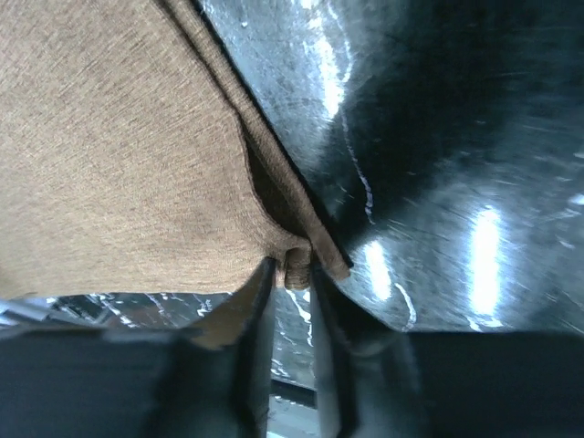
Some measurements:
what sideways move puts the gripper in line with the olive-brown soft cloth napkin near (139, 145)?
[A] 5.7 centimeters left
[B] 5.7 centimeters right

A

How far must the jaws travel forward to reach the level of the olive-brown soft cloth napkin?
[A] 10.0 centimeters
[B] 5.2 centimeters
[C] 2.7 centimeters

C

